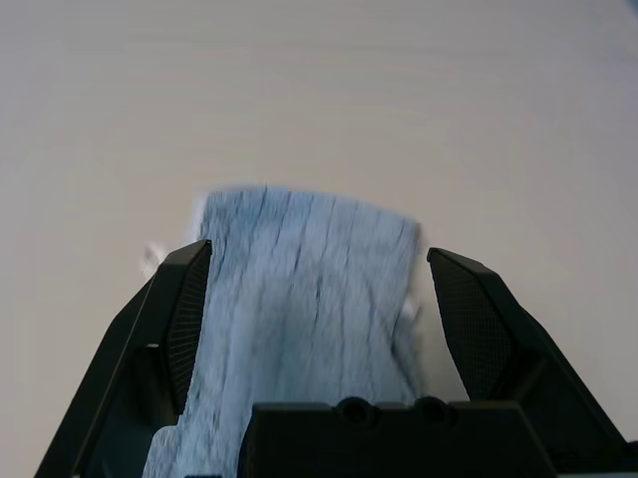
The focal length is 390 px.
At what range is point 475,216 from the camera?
0.251m

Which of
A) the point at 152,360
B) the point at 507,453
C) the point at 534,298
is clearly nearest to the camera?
the point at 507,453

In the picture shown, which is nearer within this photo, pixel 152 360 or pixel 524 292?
pixel 152 360

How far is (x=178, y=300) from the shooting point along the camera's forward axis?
3.58 inches

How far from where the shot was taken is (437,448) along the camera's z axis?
0.059 meters

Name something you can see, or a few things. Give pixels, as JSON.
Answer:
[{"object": "rag", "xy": [298, 298]}]

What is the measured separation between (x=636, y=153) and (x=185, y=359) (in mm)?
334

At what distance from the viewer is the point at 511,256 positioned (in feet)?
0.773

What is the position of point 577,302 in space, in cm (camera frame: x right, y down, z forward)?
(15.0, 3.6, 22.1)

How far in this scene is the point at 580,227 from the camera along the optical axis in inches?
9.70

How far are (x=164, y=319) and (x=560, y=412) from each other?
0.083m

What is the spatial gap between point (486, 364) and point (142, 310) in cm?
8.2

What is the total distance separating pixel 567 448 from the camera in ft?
0.243

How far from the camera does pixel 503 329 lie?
89 mm

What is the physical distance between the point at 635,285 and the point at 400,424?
0.779 feet

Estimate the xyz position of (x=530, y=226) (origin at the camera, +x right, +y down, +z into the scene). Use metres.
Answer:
(0.138, -0.008, 0.247)

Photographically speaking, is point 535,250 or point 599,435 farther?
point 535,250

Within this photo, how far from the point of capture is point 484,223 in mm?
248
